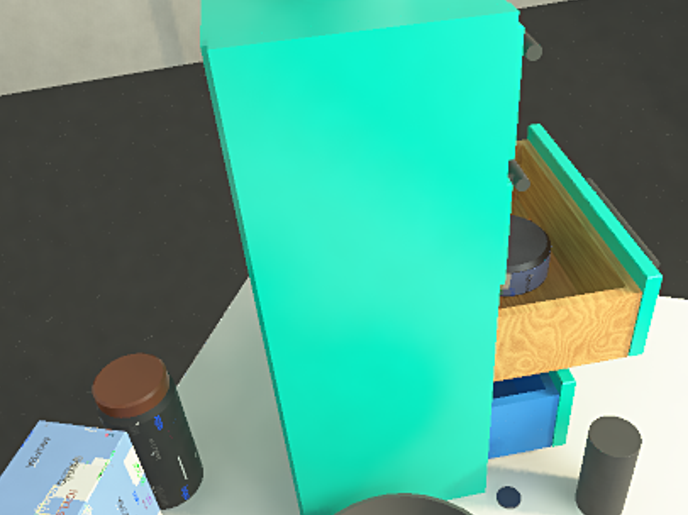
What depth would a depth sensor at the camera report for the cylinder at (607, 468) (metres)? 0.527 m.
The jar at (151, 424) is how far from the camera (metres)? 0.548 m.
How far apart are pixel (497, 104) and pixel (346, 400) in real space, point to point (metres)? 0.236 m.
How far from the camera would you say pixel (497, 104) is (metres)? 0.376 m.
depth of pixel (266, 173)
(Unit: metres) 0.381 m.
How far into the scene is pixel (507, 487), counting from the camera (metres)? 0.600 m.
